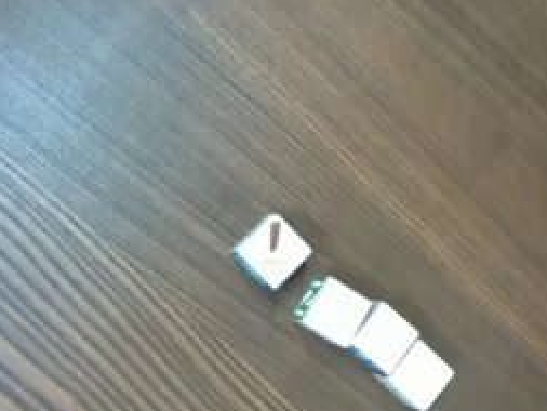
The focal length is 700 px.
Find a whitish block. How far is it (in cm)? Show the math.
Location: (273, 252)
Opposite edges: (250, 231), (293, 274)
Apparent size = √((293 - 250)² + (274 - 231)²) = 61 px
Physical size ≈ 3.3 cm
Depth = focal length × physical size / apparent size = 700 × 3.3 / 61 = 37.9 cm
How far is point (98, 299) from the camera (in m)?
0.380
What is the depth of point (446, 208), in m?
0.449
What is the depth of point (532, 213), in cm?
46.8
